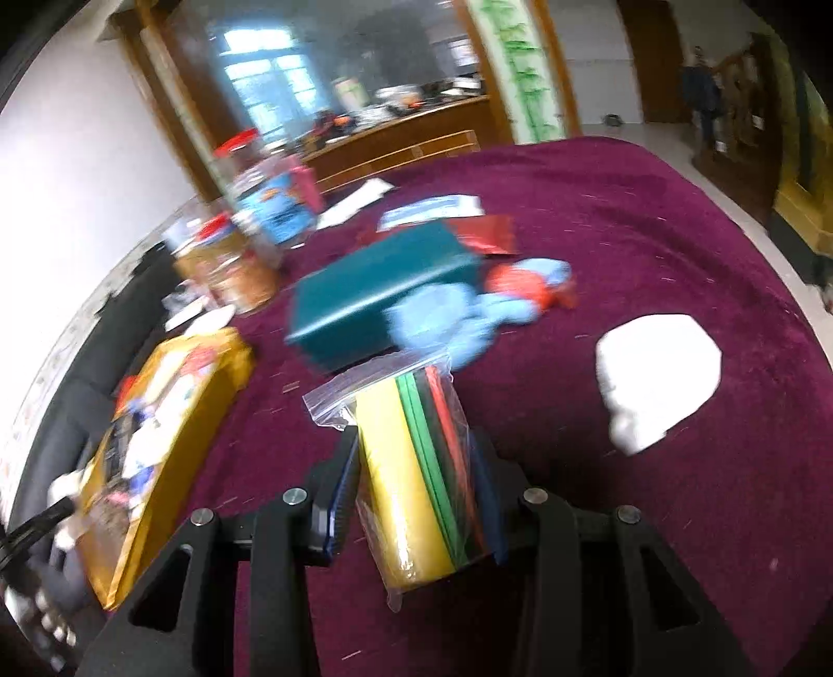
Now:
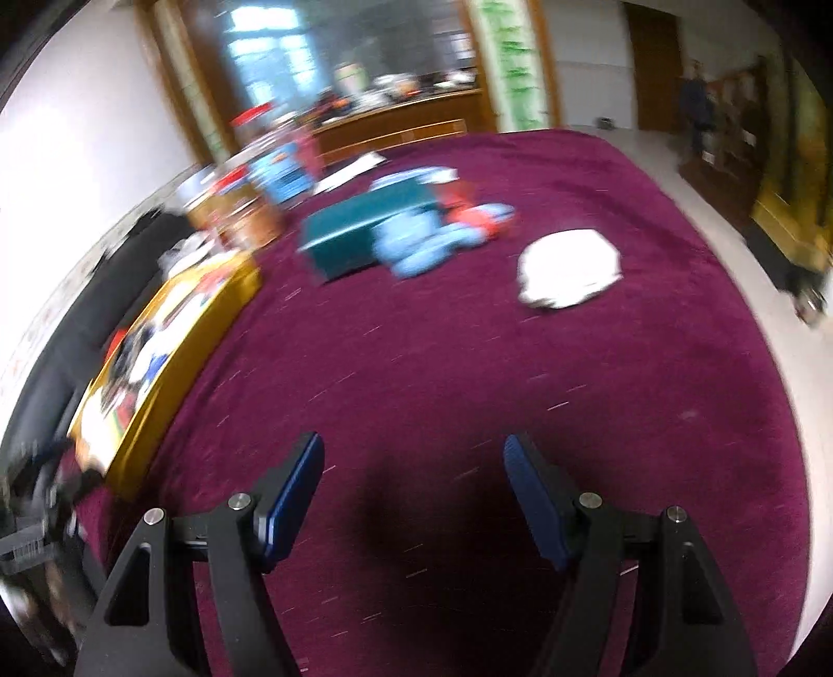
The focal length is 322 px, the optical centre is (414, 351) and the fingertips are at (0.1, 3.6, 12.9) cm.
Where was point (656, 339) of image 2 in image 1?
[761, 466]
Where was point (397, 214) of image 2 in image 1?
[417, 286]
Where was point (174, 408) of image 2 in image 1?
[171, 526]
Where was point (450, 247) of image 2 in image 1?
[494, 326]
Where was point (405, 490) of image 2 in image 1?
out of view
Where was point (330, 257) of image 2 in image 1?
[331, 345]
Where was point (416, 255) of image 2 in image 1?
[450, 347]
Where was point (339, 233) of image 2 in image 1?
[339, 316]
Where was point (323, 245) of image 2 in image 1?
[320, 331]
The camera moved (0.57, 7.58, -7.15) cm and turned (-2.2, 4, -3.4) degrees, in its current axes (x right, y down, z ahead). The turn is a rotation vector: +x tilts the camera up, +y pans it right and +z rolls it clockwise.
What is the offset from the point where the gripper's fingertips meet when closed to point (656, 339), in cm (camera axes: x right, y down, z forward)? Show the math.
In image 1: (761, 466)
Lens distortion: too large to triangulate
Depth by eye ≈ 17.7 cm
Right of the camera ≈ 16.8 cm
Down from the camera ≈ -0.8 cm
From the fingertips = (right, down, depth) - fingertips = (16.8, -0.8, 17.7) - (0.1, 3.6, 12.9) = (16.7, -4.4, 4.8) cm
Between the fingers? no
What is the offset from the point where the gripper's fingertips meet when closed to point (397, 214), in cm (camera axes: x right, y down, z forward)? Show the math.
In image 1: (417, 286)
Lens distortion: too large to triangulate
Depth by eye ≈ 27.9 cm
Right of the camera ≈ -1.6 cm
Down from the camera ≈ -12.7 cm
From the fingertips = (right, down, depth) - fingertips = (-1.6, -12.7, 27.9) - (0.1, 3.6, 12.9) = (-1.7, -16.3, 15.0) cm
Between the fingers? no
